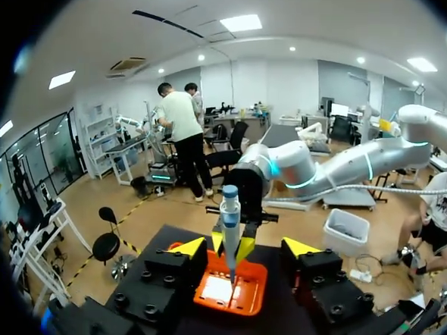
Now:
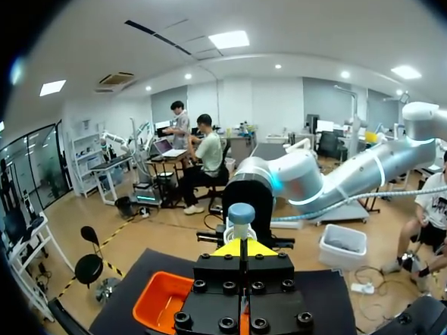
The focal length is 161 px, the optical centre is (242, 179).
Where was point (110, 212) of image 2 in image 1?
[125, 192]
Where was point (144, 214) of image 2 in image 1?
[159, 193]
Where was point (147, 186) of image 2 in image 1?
[162, 166]
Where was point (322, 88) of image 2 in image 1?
[337, 72]
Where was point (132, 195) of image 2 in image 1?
[148, 174]
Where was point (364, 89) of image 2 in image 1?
[379, 75]
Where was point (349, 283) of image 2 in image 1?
[349, 268]
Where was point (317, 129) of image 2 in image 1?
[332, 113]
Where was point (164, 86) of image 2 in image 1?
[177, 68]
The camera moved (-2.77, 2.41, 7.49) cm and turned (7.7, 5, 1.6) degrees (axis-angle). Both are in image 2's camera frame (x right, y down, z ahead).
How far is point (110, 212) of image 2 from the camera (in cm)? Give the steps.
In image 1: (125, 192)
Lens distortion: too large to triangulate
Depth by eye ≈ 202.8 cm
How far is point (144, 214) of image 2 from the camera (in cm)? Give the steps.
In image 1: (159, 193)
Lens distortion: too large to triangulate
Depth by eye ≈ 198.0 cm
